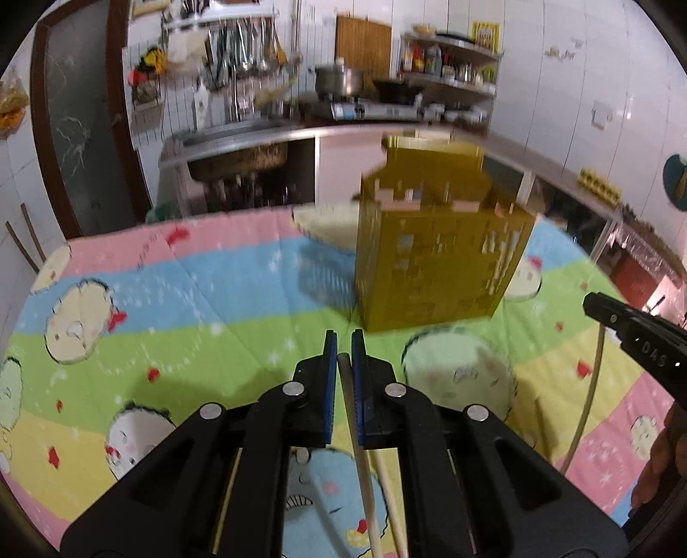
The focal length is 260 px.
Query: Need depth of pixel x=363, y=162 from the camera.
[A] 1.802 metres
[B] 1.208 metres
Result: B
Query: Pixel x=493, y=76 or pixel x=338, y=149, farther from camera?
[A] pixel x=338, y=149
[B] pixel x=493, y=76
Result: B
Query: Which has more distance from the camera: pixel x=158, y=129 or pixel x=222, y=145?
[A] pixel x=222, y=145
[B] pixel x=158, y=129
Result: B
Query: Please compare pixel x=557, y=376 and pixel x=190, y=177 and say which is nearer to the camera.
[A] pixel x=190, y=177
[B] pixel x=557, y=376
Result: B
